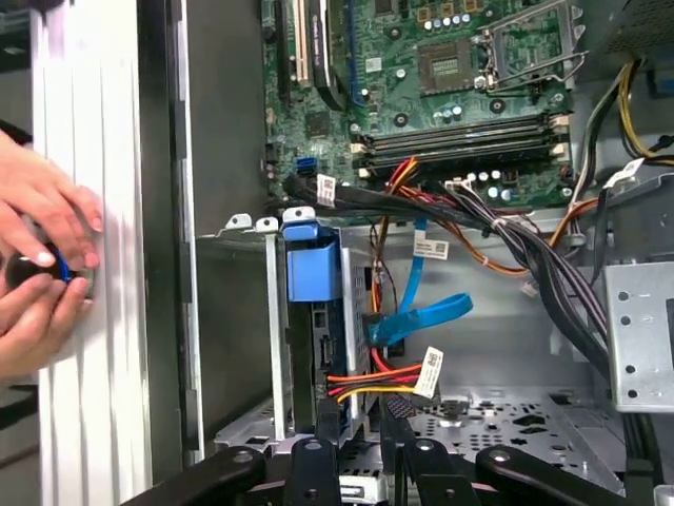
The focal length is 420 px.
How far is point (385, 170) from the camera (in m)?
0.325
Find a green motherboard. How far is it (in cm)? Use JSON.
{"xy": [408, 57], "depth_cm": 34.3}
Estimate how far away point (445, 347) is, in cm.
34.3
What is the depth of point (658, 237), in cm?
19.4
